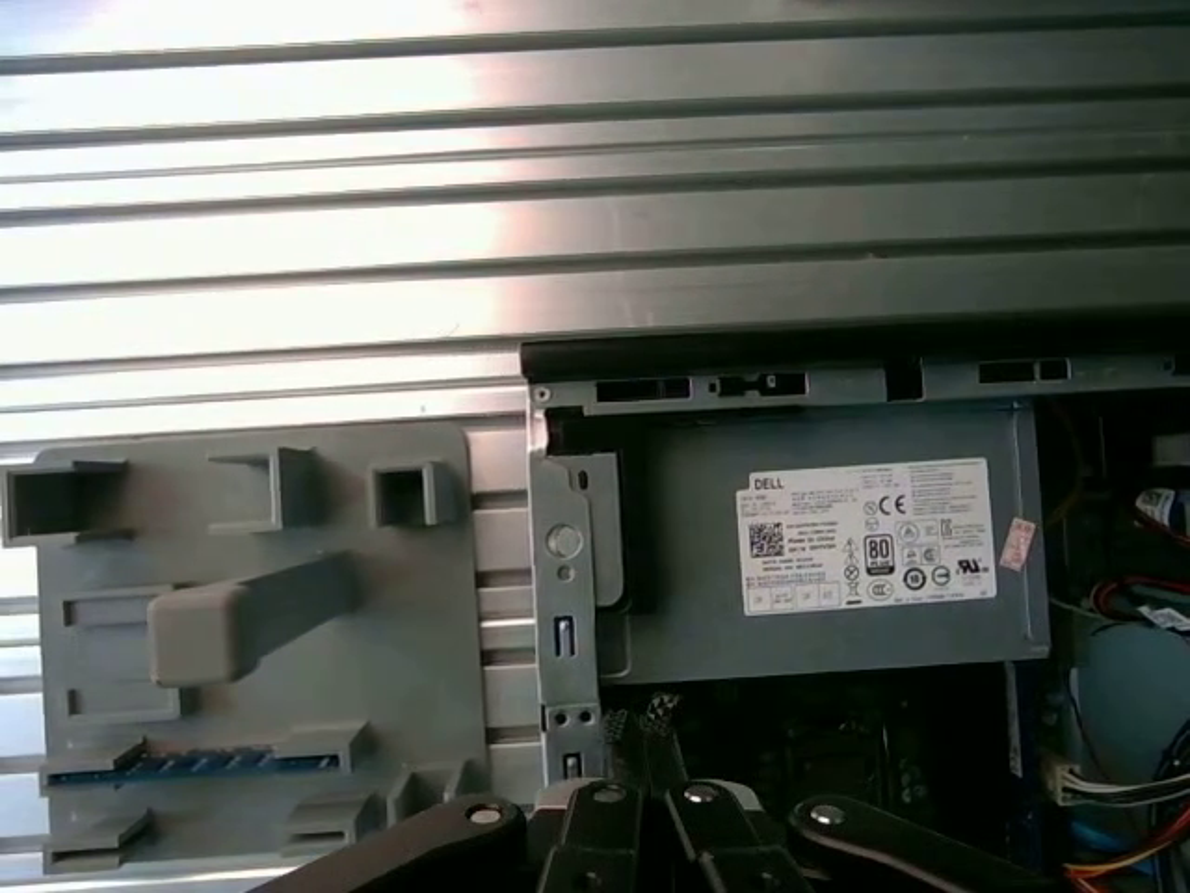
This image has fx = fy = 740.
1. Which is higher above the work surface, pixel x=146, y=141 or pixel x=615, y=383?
pixel x=615, y=383
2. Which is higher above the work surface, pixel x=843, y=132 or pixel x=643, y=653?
pixel x=643, y=653
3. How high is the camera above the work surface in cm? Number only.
37.8
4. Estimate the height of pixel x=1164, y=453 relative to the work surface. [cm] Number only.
15.2
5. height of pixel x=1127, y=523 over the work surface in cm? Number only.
5.8
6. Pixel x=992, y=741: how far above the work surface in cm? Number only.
2.9
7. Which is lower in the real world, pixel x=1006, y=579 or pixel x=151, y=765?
pixel x=151, y=765
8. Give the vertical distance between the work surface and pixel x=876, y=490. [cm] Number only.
15.8
